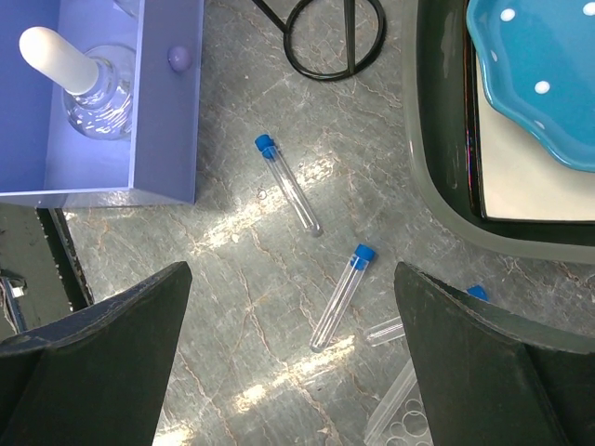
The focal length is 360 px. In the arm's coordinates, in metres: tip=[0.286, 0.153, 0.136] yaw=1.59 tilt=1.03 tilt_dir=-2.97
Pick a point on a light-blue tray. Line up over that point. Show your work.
Light-blue tray: pixel (534, 44)
Where the gripper would land: (335, 275)
Error right in the image ~ 0.124 m
Error up in the image ~ 0.129 m
Image right, in the arm's axes = (cos(yaw), sin(yaw)) = (cos(1.59), sin(1.59)) = (-0.019, 1.000)
Image up, in the arm's axes = (-sin(yaw), cos(yaw)) = (-1.000, -0.019)
Move = error right * image right + error up * image up = 0.124 * (-0.019, 1.000) + 0.129 * (-1.000, -0.019) = (-0.131, 0.122) m
Goal = tip + move = (0.286, 0.153) + (-0.131, 0.122) = (0.155, 0.275) m
Length of the move = sqrt((-0.131)**2 + 0.122**2) = 0.179 m
Lined up to begin with (within 0.02 m)? 0.179 >= 0.02, so no
